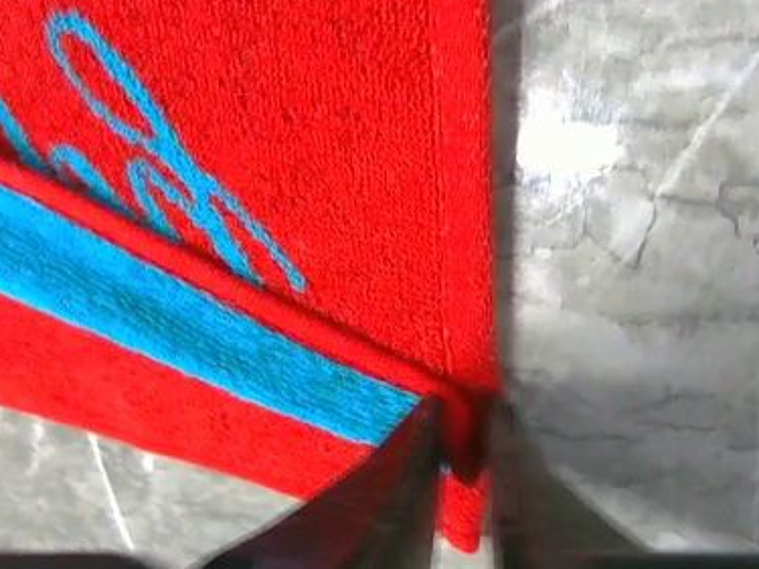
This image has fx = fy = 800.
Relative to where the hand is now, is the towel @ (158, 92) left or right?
left
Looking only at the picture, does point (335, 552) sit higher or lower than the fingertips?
lower
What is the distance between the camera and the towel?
approximately 14.6 centimeters
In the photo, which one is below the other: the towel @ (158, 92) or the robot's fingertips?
the robot's fingertips
